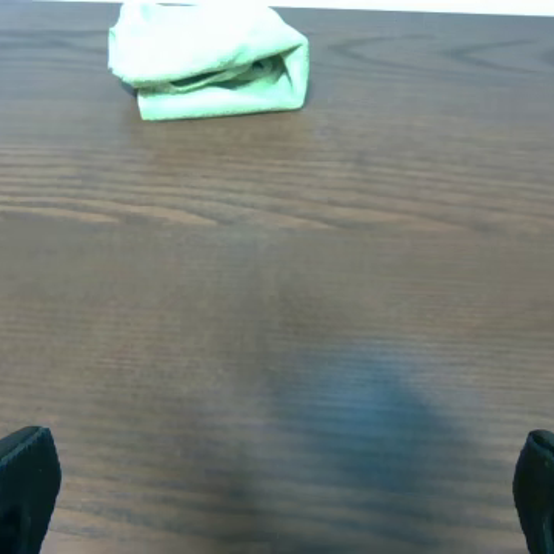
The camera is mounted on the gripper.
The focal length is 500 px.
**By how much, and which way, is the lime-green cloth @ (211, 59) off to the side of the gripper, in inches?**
2.0 to the left

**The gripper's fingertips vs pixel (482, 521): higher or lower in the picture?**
higher

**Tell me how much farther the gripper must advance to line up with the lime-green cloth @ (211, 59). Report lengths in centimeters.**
32.1

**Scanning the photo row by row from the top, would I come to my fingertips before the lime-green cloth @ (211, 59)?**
no

